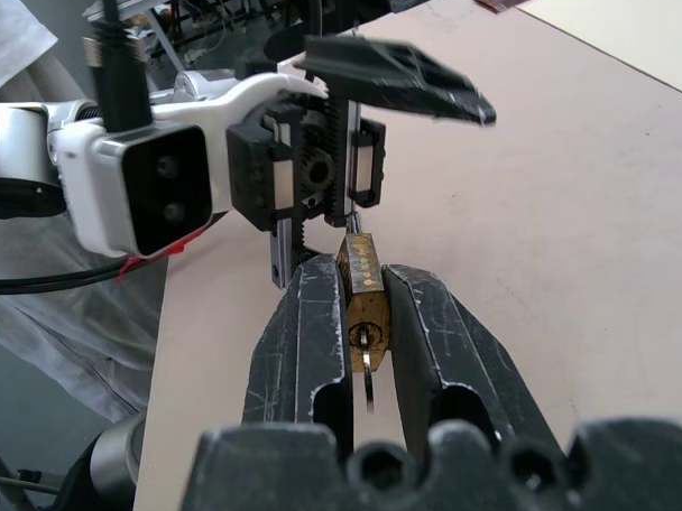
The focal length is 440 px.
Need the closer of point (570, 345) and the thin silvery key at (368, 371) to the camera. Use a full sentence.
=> Out of point (570, 345) and the thin silvery key at (368, 371), closest to the camera is the thin silvery key at (368, 371).
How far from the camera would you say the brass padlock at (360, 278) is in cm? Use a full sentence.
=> The brass padlock at (360, 278) lies at roughly 9.2 cm from the camera.
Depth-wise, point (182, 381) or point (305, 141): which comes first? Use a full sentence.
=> Measured from the camera, the closer of point (182, 381) and point (305, 141) is point (305, 141).
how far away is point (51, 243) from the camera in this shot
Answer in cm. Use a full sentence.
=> The distance from the camera to point (51, 243) is 65.4 cm.
